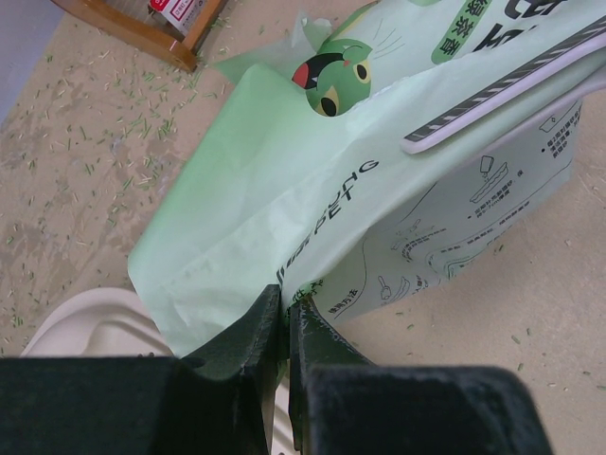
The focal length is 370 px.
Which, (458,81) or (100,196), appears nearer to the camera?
(458,81)

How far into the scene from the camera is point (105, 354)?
8.55 inches

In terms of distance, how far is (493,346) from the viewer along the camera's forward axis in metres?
0.258

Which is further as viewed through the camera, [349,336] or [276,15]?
[276,15]

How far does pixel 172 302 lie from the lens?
15.0 cm

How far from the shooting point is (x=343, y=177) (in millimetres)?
133

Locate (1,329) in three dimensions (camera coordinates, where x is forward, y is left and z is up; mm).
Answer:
(355, 299, -96)

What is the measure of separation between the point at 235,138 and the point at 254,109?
1.5cm

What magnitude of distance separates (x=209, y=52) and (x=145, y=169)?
0.402 ft

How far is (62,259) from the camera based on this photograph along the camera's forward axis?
0.349m

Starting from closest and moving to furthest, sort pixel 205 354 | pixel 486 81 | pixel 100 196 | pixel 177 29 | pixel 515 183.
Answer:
pixel 205 354 < pixel 486 81 < pixel 515 183 < pixel 177 29 < pixel 100 196

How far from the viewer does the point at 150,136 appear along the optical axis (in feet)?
1.120

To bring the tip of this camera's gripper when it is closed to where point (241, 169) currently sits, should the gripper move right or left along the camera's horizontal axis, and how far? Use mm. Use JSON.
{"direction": "left", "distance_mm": 20}

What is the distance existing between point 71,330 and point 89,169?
0.193 meters

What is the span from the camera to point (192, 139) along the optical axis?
33.1 centimetres

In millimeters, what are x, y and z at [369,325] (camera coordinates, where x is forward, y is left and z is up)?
(279, -47, -72)

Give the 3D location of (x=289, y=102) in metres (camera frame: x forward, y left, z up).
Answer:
(0.155, 0.008, 0.054)

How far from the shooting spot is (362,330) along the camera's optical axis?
280 millimetres

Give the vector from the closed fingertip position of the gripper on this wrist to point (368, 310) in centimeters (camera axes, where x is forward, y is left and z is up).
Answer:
(2.3, -3.7, -1.2)

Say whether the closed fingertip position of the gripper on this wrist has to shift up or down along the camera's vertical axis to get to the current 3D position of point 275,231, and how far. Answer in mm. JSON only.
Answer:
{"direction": "up", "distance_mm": 24}

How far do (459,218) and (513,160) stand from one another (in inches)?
1.39

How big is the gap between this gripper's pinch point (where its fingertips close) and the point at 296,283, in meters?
0.027

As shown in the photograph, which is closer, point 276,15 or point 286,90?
point 286,90

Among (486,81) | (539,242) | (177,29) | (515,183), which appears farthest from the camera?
(177,29)

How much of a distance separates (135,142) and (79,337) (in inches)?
7.75

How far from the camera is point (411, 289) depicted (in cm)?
17.7

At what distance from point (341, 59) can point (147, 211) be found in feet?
0.735
